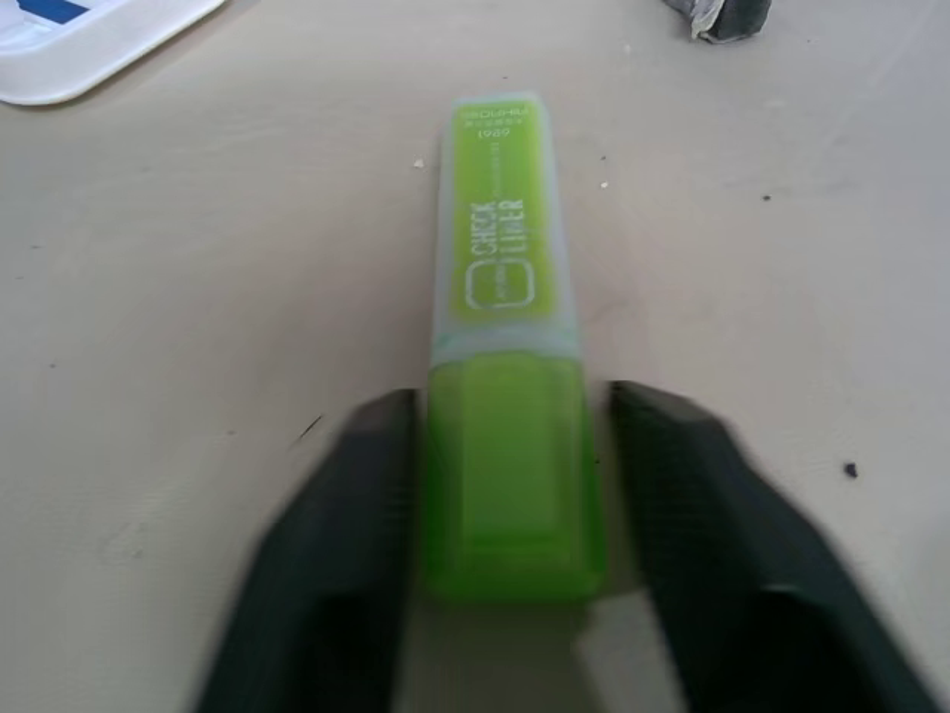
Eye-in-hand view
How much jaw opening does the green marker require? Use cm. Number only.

2.3

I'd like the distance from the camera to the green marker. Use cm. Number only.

7.8

